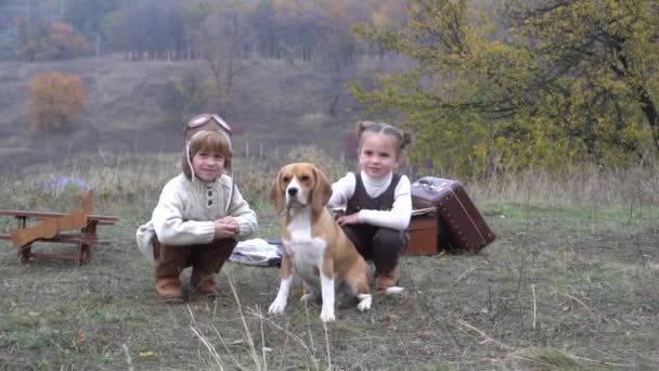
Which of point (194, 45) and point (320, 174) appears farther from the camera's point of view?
point (194, 45)

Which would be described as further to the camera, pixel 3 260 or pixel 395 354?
pixel 3 260

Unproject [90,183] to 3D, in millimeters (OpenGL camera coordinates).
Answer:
(-3197, 22, -11016)

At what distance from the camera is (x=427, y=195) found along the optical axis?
6695 millimetres

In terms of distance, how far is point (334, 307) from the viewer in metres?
4.64

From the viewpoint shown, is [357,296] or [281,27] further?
[281,27]

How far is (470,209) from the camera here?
6746 millimetres

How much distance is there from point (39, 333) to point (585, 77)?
649 inches

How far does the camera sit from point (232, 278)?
5652mm

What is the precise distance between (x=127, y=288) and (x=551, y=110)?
1456cm

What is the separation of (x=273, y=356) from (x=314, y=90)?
29.3 m

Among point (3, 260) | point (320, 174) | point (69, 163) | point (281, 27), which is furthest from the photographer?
point (281, 27)

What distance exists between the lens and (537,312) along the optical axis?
4.42m

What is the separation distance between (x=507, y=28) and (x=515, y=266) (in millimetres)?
14460

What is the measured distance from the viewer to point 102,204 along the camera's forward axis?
10.1 meters

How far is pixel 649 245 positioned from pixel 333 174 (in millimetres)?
5476

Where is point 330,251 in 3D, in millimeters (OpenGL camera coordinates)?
(3, -358, -4496)

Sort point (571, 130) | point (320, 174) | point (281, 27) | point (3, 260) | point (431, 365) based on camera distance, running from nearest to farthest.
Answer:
point (431, 365) < point (320, 174) < point (3, 260) < point (571, 130) < point (281, 27)

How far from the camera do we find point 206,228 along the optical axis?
4.65 meters

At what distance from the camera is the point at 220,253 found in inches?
197

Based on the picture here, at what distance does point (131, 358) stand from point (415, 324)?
57.6 inches

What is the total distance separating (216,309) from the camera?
14.8ft

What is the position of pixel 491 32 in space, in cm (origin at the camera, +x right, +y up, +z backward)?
(412, 390, -2092)
